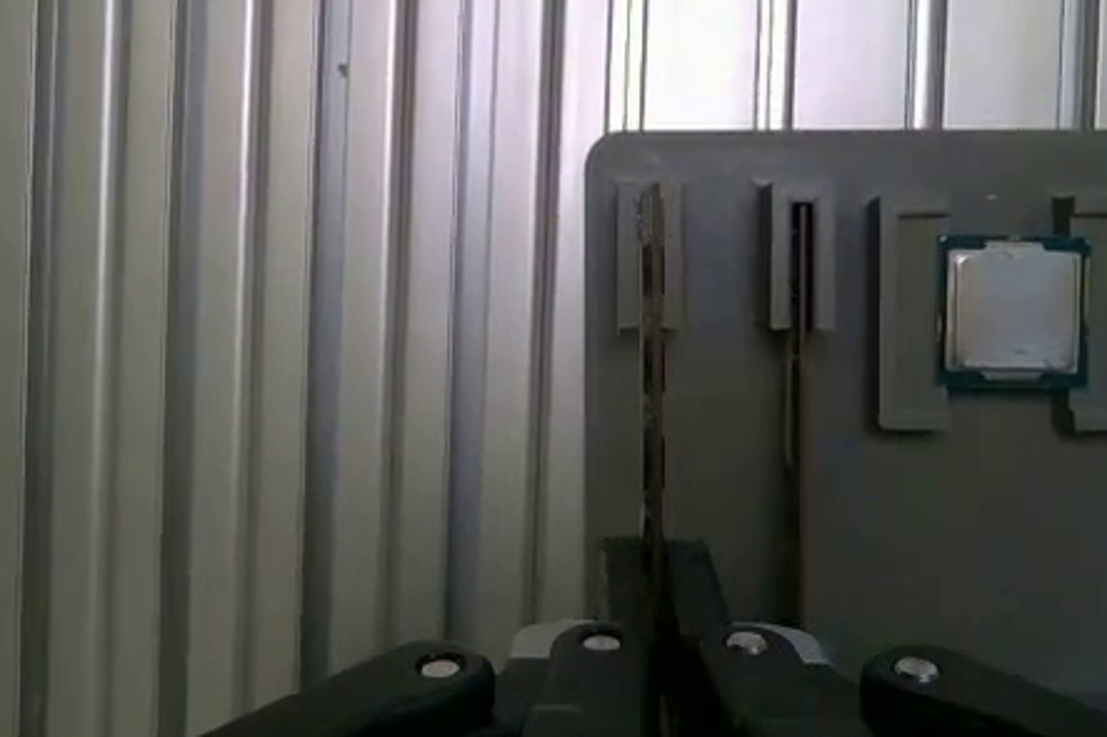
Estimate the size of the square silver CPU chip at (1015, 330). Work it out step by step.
Real span ~ 3.6 cm
Edge pixels: (1015, 238), (1015, 385)
Span in the image = 385 - 238 = 147 px
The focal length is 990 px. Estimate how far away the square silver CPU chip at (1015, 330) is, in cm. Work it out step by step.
Depth = focal length * real span / span in the image = 990 * 3.6 / 147 = 24.2 cm
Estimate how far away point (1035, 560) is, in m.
0.25
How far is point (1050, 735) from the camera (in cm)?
9.2
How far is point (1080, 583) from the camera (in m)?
0.25
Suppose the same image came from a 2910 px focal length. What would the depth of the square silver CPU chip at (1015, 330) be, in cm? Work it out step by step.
Depth = focal length * real span / span in the image = 2910 * 3.6 / 147 = 71.3 cm
